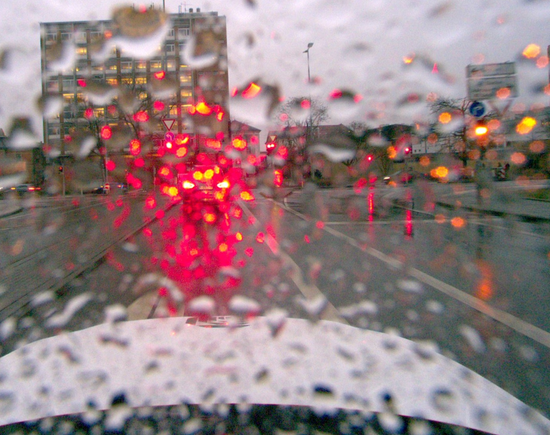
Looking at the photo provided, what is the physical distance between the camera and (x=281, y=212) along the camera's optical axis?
22.6 metres

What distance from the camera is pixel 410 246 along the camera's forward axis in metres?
8.09

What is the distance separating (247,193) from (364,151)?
34933mm

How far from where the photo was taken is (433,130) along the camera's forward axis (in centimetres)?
1618

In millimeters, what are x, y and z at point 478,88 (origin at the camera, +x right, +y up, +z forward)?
(7399, 4805, 15237)

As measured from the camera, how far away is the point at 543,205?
15.3 meters

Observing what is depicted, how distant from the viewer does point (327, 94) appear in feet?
70.1

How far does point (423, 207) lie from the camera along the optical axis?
54.4 ft

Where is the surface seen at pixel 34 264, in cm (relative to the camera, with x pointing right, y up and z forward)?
(-378, -75, 560)

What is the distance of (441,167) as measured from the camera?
53.5ft

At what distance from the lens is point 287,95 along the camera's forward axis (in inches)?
967

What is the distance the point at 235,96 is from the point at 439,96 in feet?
41.6

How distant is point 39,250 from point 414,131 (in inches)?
570

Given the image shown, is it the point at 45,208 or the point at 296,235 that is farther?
the point at 45,208

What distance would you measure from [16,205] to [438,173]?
2554 inches

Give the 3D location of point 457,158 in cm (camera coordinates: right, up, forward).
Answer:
(692, 234, 1611)

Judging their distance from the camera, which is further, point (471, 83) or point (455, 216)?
point (455, 216)

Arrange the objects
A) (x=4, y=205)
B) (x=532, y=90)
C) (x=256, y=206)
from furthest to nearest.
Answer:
(x=4, y=205), (x=256, y=206), (x=532, y=90)

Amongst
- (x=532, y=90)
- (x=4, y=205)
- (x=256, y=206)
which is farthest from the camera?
(x=4, y=205)

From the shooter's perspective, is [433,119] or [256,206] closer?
[433,119]

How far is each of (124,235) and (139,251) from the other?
53.7 inches

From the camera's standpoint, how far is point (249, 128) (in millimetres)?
21909

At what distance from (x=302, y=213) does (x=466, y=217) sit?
8.54 meters
